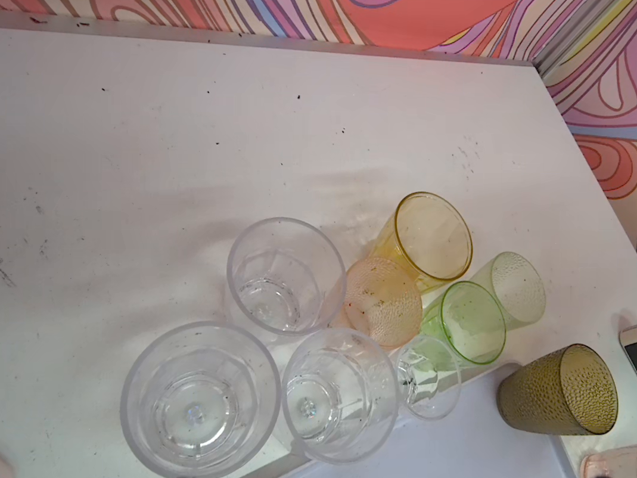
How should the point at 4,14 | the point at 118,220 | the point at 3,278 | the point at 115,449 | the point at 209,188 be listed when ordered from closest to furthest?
the point at 115,449, the point at 3,278, the point at 118,220, the point at 209,188, the point at 4,14

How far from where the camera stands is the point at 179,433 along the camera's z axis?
0.301m

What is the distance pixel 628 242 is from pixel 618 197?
0.111 m

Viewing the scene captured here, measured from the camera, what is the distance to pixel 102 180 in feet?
1.220

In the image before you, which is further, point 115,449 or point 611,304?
point 611,304

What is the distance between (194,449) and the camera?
298 millimetres

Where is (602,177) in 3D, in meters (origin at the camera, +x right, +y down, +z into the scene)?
(0.551, -0.112, 0.698)

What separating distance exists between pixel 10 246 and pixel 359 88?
0.385 metres

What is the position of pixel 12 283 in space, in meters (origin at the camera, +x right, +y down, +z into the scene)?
(-0.206, 0.032, 0.319)

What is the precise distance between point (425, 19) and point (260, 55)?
269mm

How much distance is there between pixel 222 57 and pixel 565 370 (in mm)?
457

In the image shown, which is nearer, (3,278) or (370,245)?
(3,278)

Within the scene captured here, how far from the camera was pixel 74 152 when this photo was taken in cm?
37.5

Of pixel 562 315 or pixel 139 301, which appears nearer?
pixel 139 301

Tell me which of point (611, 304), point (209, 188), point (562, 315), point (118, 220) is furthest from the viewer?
point (611, 304)

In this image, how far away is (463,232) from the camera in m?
0.359

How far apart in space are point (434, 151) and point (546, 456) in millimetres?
374

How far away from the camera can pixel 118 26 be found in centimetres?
46.5

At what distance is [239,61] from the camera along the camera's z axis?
480 millimetres

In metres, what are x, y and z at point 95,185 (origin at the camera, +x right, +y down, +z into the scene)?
(-0.175, -0.038, 0.369)

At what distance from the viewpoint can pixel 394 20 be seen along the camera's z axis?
585 mm

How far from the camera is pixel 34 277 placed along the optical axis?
12.80 inches

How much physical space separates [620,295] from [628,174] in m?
0.248
